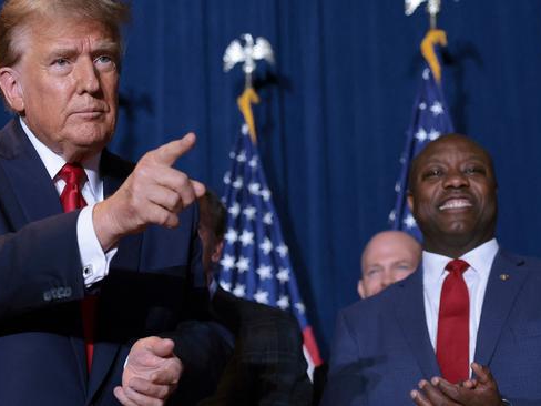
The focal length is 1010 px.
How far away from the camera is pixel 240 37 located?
17.3 ft

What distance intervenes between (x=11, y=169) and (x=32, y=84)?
17 cm

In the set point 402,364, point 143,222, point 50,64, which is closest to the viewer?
point 143,222

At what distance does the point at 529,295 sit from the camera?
2884 millimetres

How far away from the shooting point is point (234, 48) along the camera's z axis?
502cm

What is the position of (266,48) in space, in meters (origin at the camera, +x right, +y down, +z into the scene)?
(-0.02, -0.76, 4.98)

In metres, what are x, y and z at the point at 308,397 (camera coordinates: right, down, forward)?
(0.14, 0.69, 3.62)

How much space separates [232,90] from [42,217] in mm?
3752

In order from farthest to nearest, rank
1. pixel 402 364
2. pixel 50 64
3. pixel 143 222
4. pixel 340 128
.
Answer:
pixel 340 128 → pixel 402 364 → pixel 50 64 → pixel 143 222

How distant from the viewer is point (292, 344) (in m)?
3.76

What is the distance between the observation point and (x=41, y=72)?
1666 mm

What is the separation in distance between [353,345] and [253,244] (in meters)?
2.02

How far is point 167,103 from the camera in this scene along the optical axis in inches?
208

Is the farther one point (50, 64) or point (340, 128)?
point (340, 128)

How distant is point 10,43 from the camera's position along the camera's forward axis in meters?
1.72

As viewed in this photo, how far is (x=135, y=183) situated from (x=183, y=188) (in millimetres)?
67

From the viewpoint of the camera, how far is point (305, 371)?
371 centimetres

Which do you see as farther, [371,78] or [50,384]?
[371,78]

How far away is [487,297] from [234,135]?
8.19 feet

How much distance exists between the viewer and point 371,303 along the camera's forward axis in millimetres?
3100

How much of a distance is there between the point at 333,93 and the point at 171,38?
91 centimetres

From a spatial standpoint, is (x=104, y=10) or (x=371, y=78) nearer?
(x=104, y=10)

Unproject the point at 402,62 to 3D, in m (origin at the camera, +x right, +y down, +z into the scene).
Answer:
(0.67, -0.71, 5.18)
